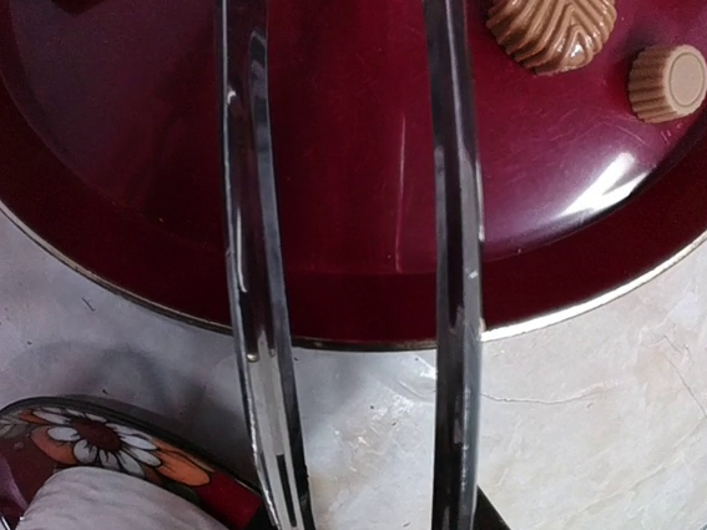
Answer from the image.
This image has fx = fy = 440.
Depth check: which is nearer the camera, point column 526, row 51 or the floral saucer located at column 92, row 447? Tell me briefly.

That would be point column 526, row 51.

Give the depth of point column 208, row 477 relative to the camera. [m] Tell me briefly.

It's about 0.127 metres away.

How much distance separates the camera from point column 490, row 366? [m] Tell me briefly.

The camera is 0.128 metres from point column 490, row 366.

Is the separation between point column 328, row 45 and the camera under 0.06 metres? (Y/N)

N

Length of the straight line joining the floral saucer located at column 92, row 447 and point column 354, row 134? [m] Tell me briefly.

I'd say 0.137 metres.

